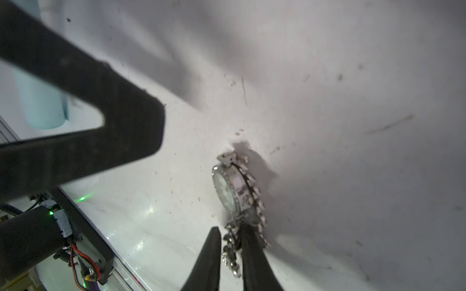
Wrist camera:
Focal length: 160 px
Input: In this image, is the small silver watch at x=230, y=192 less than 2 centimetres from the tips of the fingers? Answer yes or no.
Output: no
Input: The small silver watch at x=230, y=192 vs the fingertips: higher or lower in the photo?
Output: higher
